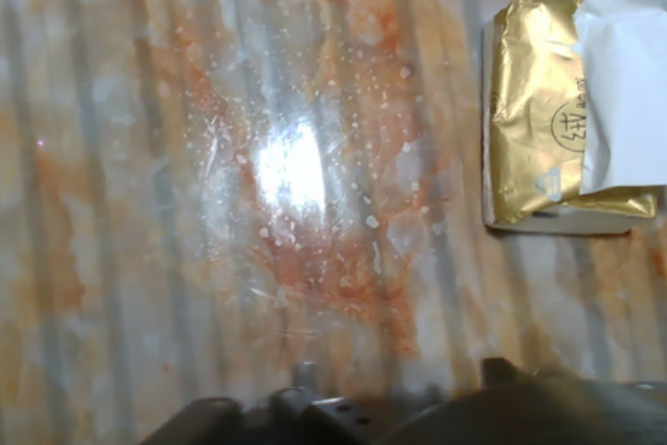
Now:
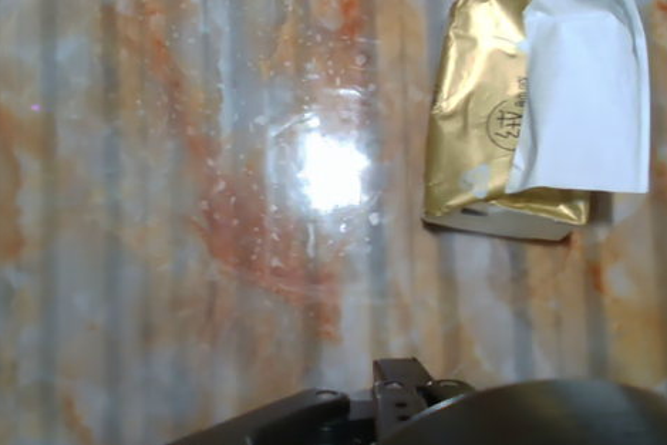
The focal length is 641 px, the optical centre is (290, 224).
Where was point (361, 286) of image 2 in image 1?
[433, 297]
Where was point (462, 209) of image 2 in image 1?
[534, 213]
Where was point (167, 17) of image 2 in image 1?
[203, 47]
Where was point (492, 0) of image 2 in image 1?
[541, 6]
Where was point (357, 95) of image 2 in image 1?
[406, 108]
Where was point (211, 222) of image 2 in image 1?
[273, 249]
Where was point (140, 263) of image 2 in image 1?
[206, 298]
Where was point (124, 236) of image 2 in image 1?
[186, 273]
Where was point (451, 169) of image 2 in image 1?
[521, 175]
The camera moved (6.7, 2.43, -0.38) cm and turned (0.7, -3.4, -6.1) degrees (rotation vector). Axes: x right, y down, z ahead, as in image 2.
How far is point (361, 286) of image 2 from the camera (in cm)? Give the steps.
Match in image 1: (433, 297)
Lens distortion: small
With the camera's turn undone = (433, 297) rotated by (-0.7, 3.4, 6.1) degrees = (465, 323)
Parallax in x = 465 - 361 = 104 px
Pixels from centre = 465 - 290 = 175 px
Depth = (focal length * move right - pixels from centre * move ahead) / parallax = (641 * 6.7 - 175 * (-0.38)) / 104 = (4294.7 - (-66.5)) / 104 = 4361.2 / 104 = 41.9 cm
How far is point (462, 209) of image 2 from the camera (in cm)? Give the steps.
Match in image 1: (534, 213)
Lens distortion: small
With the camera's turn undone = (534, 213) rotated by (-0.7, 3.4, 6.1) degrees = (578, 249)
Parallax in x = 578 - 462 = 116 px
Pixels from centre = 578 - 290 = 288 px
Depth = (focal length * move right - pixels from centre * move ahead) / parallax = (641 * 6.7 - 288 * (-0.38)) / 116 = (4294.7 - (-109.44)) / 116 = 4404.14 / 116 = 38.0 cm
